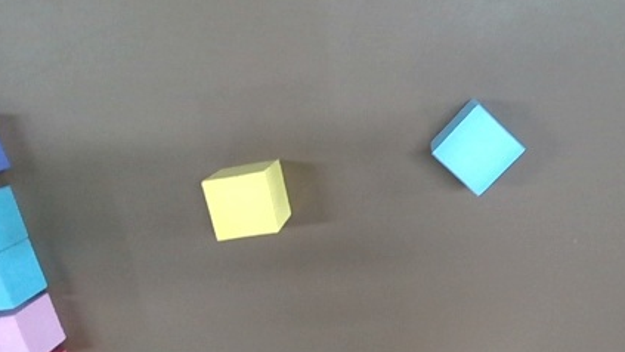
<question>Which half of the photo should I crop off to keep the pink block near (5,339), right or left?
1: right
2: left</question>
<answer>1</answer>
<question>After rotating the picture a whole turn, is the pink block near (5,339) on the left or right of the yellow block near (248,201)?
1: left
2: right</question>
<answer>1</answer>
